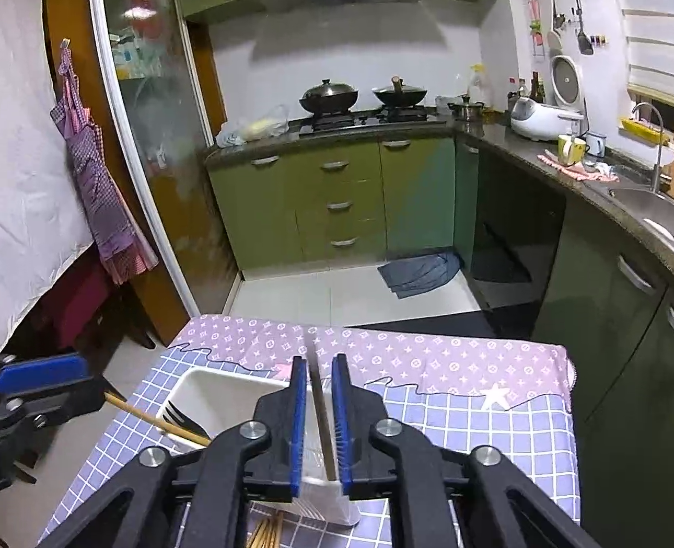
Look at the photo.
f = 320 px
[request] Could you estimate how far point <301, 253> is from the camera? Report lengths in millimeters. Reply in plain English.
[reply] From the lens, point <301, 253> is about 1878 millimeters away.
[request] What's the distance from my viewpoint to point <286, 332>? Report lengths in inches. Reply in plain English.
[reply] The distance from the camera to point <286, 332> is 19.0 inches.
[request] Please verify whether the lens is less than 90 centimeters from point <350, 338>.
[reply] yes
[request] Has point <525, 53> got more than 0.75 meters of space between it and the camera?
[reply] yes
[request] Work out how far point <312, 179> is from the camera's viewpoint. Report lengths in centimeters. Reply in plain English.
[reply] Along the camera's viewing axis, point <312, 179> is 160.3 centimeters out.
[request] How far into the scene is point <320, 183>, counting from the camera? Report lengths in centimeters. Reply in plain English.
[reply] The distance between the lens and point <320, 183> is 162.1 centimeters.
